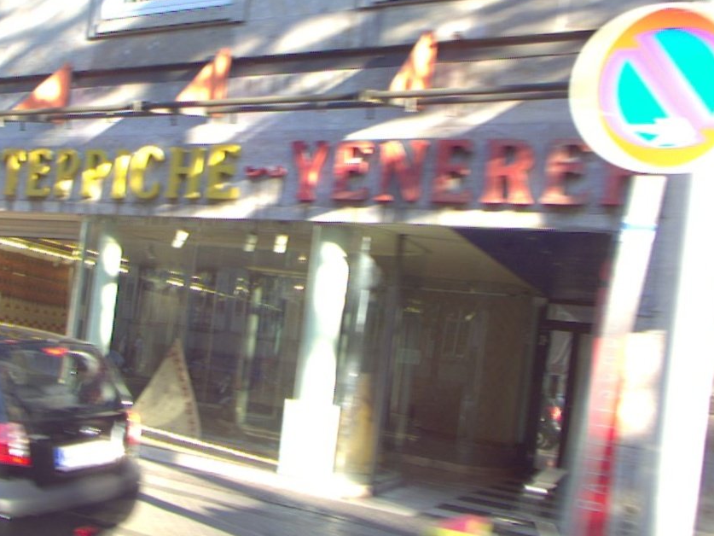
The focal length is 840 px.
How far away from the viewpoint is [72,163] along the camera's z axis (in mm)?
10168

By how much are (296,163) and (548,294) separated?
5477 mm

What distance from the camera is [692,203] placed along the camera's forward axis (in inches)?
195

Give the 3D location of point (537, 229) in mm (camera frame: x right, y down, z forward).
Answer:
(1572, -320, 8123)

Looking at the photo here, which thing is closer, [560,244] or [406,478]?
[560,244]

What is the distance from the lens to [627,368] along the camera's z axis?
25.2ft

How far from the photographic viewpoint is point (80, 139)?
10287 mm

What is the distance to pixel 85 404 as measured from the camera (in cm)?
521

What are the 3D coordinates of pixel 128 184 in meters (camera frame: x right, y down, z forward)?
(-2.73, -0.98, 9.89)

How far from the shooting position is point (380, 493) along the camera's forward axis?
9179 millimetres

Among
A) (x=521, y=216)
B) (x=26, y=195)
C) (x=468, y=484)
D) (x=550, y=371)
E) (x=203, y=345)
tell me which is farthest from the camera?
(x=203, y=345)

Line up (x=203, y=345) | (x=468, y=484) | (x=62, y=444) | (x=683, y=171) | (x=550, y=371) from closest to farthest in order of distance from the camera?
(x=683, y=171) < (x=62, y=444) < (x=468, y=484) < (x=550, y=371) < (x=203, y=345)

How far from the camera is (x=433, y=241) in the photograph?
953 centimetres

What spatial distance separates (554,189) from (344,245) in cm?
219

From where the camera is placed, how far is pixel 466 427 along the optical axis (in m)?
14.0

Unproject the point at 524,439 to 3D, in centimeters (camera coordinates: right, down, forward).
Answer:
(253, 257, 1366)

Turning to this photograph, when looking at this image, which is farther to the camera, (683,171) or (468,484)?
(468,484)

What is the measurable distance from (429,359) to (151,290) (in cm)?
763

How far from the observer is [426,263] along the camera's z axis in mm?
10826

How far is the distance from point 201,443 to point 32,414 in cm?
625

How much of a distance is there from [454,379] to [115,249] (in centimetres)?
631

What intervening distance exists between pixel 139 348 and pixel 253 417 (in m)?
5.96

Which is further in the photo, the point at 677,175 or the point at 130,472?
the point at 130,472
